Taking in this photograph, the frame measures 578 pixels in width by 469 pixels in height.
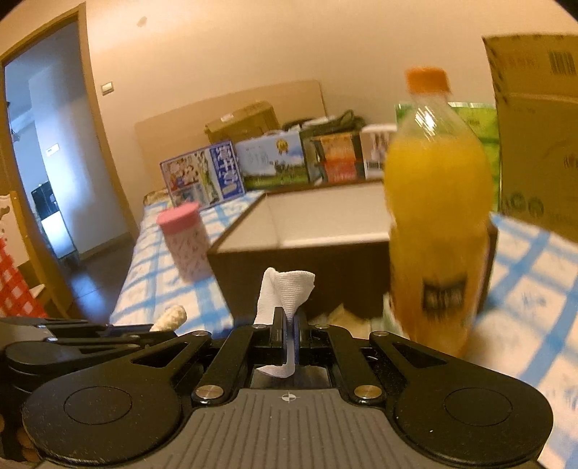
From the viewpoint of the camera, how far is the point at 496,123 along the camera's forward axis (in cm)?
40.6

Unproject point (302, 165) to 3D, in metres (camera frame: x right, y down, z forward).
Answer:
(0.047, -0.292, 0.919)

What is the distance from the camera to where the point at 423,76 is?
13.8 centimetres

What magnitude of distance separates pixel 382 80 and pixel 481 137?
41.03 inches

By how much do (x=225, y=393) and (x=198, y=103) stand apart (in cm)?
182.3

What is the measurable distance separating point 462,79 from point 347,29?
845 millimetres

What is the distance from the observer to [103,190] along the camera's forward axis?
7.620ft

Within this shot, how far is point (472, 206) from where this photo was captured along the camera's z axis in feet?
0.484

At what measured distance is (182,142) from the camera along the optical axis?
152.6 centimetres

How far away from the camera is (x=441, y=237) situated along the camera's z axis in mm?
163

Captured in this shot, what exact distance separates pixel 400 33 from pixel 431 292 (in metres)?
1.413

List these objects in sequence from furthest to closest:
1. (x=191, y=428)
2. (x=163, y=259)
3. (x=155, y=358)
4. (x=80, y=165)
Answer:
(x=80, y=165), (x=163, y=259), (x=155, y=358), (x=191, y=428)

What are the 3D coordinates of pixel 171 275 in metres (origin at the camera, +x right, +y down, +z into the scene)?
(-0.254, 0.059, 0.548)

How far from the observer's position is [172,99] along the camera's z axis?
1.456 metres

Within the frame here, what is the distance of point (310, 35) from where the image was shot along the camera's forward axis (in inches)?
60.42

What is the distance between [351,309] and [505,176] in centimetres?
47.6

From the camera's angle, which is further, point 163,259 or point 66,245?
point 66,245

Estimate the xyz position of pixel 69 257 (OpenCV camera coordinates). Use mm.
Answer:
(-2607, 98, 2424)

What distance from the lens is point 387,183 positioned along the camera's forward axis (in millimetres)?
188

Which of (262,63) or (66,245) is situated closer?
(262,63)

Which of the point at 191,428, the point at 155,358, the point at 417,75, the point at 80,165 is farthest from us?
the point at 80,165

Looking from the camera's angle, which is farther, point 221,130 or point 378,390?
point 221,130

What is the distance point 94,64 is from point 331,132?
1697 mm
